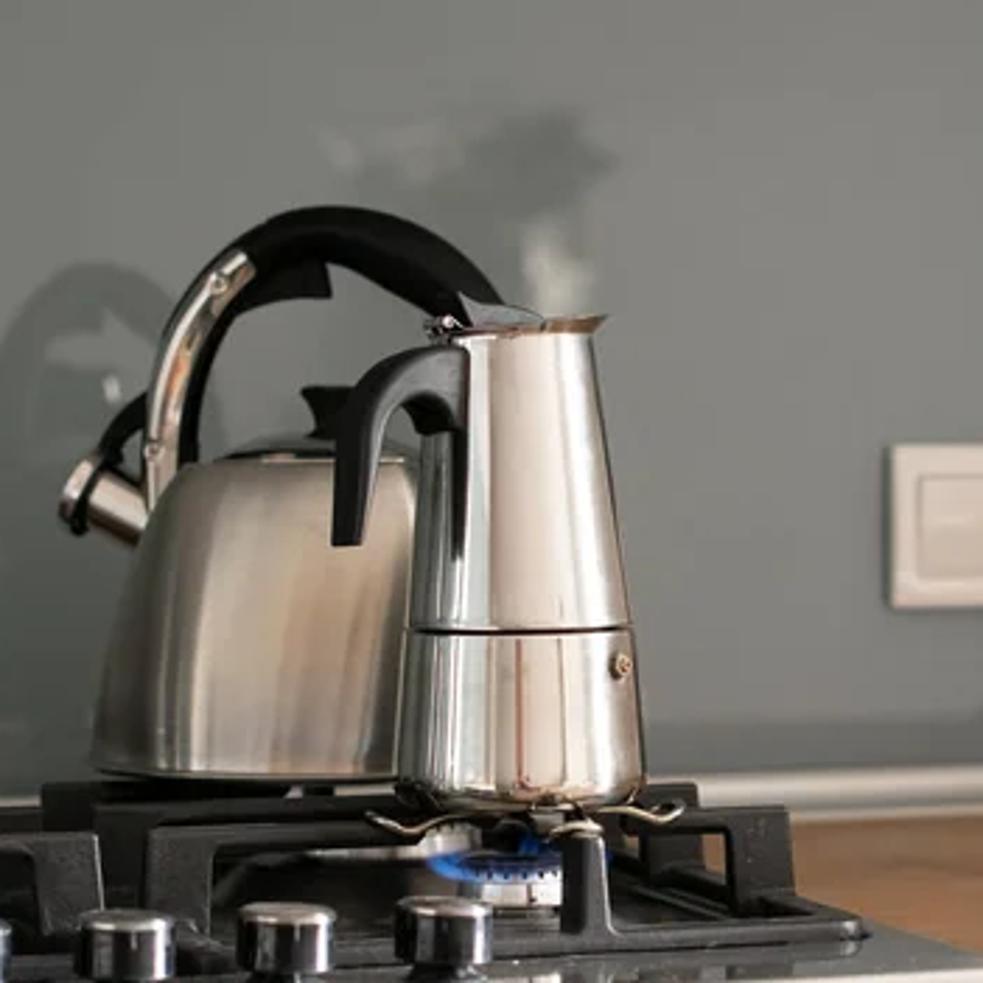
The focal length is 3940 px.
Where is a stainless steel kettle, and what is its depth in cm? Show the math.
Location: (253, 539)
Endpoints: (219, 774), (309, 208)
Apparent span = √((309 − 219)² + (774 − 208)²) = 573 px
Actual span ≈ 23.7 cm
Depth = focal length × actual span / apparent span = 3940 × 23.7 / 573 = 163.0 cm
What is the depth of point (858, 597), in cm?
198.0
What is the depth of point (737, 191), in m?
1.962
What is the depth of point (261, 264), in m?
1.699
